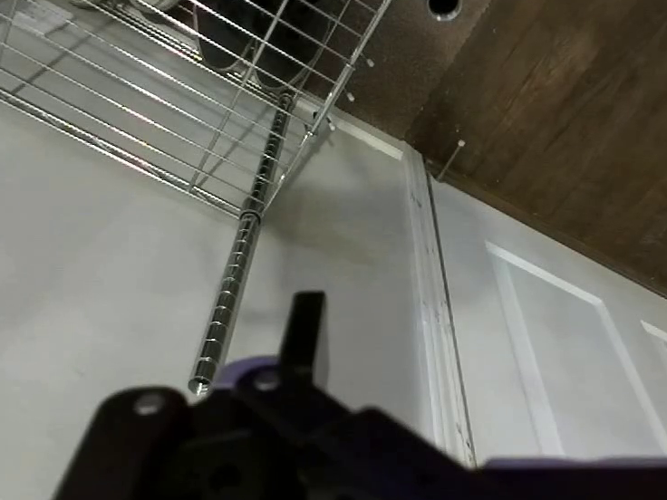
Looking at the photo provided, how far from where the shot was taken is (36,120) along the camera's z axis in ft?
1.855

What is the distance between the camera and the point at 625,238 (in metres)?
1.006

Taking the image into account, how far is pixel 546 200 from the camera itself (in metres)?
0.981

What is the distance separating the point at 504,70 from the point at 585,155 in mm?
180

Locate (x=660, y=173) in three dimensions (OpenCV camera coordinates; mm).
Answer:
(482, -113, 947)

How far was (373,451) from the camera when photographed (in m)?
0.091

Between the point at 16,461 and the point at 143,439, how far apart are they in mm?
291

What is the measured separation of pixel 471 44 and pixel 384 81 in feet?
0.411

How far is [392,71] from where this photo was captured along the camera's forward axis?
898 millimetres

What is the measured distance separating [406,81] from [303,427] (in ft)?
2.778

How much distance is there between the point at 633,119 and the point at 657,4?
15.4cm

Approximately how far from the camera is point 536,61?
2.881ft

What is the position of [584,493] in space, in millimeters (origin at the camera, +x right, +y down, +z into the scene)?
(35, 34, 90)

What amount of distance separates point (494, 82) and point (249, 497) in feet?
2.817

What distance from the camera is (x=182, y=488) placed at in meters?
0.112

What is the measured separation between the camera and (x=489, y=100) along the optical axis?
90.9 cm

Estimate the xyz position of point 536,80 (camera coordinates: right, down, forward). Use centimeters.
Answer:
(27.7, -23.2, 89.1)

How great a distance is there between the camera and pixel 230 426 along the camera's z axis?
115mm
